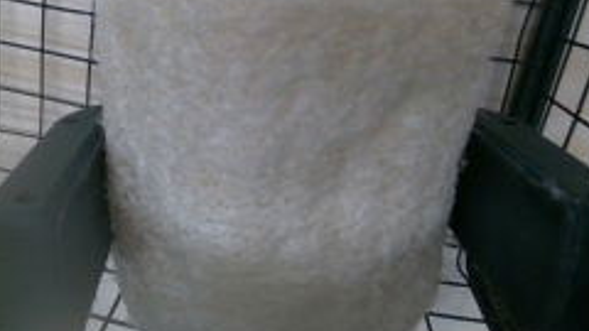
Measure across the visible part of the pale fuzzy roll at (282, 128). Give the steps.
Actual size ≈ 4.8 cm
Opposite edges: (106, 118), (466, 140)
Size in the image = √((466 - 106)² + (140 - 118)²) = 361 px
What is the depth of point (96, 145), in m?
0.085
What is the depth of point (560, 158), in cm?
7.7
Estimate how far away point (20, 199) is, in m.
0.068
